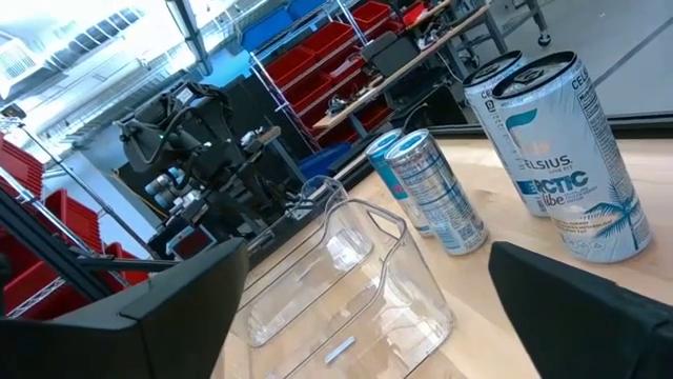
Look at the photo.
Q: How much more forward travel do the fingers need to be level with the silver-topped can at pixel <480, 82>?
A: roughly 21.3 centimeters
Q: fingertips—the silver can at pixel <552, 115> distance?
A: roughly 17.7 centimeters
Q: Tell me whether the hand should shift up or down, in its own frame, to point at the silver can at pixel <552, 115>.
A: up
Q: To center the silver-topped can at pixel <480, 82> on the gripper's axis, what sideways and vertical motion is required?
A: 11.3 centimeters right / 4.0 centimeters up
